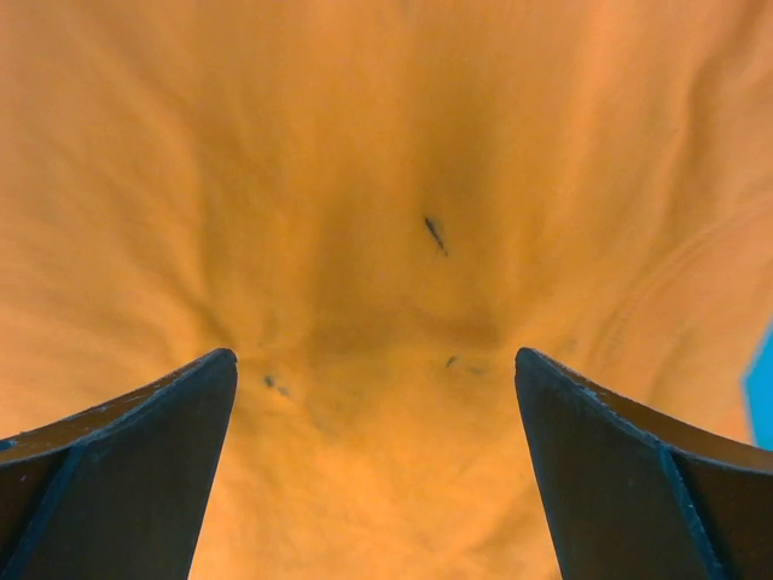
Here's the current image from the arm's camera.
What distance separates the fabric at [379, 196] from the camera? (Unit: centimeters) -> The camera is 14.9 cm from the fabric at [379, 196].
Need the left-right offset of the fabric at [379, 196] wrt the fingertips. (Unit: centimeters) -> From here, 0.2 cm to the right.
